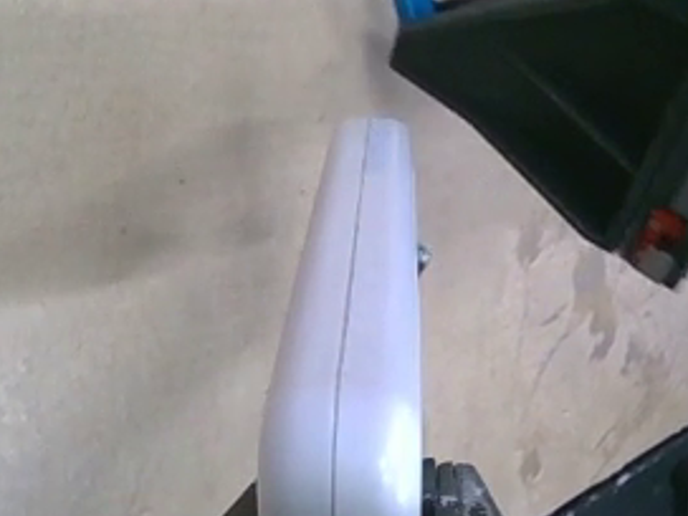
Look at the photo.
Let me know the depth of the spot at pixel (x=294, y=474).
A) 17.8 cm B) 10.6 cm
B
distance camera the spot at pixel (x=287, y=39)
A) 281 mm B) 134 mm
A
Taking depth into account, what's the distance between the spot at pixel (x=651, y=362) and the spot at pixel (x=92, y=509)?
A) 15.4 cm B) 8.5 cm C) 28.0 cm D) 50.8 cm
C
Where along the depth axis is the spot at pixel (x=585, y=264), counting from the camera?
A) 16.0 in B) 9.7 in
A
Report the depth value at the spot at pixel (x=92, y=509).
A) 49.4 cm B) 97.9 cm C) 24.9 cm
C
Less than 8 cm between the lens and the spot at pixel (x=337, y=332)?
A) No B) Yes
A
